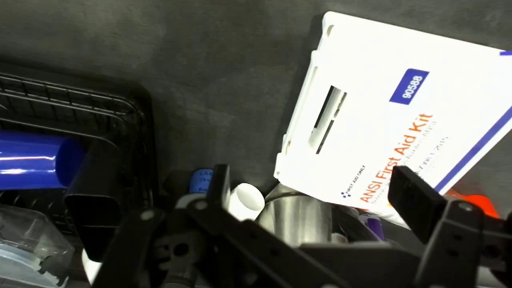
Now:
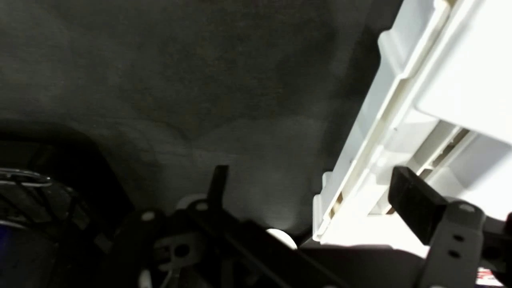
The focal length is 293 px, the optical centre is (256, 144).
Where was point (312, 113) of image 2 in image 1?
[280, 91]
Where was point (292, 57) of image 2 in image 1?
[272, 57]
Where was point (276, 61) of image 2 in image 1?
[264, 58]
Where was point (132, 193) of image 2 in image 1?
[159, 142]
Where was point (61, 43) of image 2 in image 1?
[159, 34]
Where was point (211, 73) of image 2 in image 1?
[231, 61]
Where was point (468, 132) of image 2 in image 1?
[345, 94]
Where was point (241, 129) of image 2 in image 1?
[240, 98]
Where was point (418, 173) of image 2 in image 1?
[325, 116]
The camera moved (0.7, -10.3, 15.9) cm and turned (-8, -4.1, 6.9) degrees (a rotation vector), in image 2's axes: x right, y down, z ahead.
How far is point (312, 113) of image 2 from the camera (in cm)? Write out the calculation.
Match in image 1: (280, 91)
Lens distortion: small
With the camera's turn undone = (280, 91) rotated by (8, 4.1, -6.9) degrees = (293, 43)
Disparity in y = 43 - 113 = -70 px
Pixels from centre = 43 - 144 = -101 px
Depth = (focal length * move down - pixels from centre * move ahead) / disparity = (293 * (-10.3) - (-101) * 15.9) / (-70) = (-3017.9 - (-1605.9)) / (-70) = -1412 / (-70) = 20.2 cm
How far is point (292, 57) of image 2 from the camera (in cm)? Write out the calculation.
Match in image 1: (272, 57)
Lens distortion: small
With the camera's turn undone = (272, 57) rotated by (8, 4.1, -6.9) degrees = (281, 7)
Disparity in y = 7 - 57 = -50 px
Pixels from centre = 7 - 144 = -137 px
Depth = (focal length * move down - pixels from centre * move ahead) / disparity = (293 * (-10.3) - (-137) * 15.9) / (-50) = (-3017.9 - (-2178.3)) / (-50) = -839.6 / (-50) = 16.8 cm
